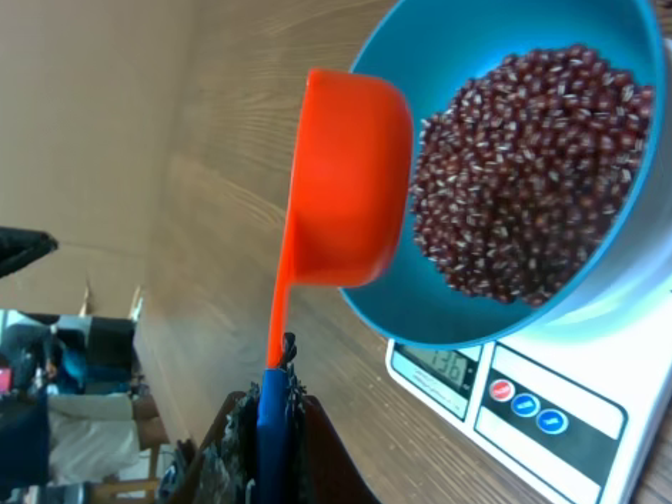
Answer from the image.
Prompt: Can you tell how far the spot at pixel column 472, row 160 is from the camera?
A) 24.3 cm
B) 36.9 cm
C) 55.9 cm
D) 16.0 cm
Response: A

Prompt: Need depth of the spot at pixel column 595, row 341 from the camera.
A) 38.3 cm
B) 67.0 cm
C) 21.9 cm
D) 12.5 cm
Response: C

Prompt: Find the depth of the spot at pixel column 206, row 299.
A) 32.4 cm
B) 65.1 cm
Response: B

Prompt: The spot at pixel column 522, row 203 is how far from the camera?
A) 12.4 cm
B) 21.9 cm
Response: B

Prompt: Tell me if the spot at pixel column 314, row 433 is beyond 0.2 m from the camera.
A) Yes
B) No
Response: B

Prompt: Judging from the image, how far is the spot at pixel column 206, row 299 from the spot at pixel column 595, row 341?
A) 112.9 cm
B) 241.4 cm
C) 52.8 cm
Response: C

